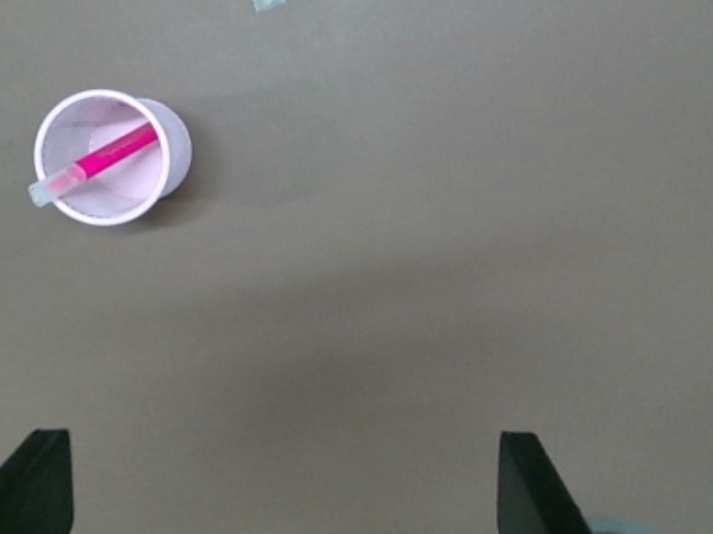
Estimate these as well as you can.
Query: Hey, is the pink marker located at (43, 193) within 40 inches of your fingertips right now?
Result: yes
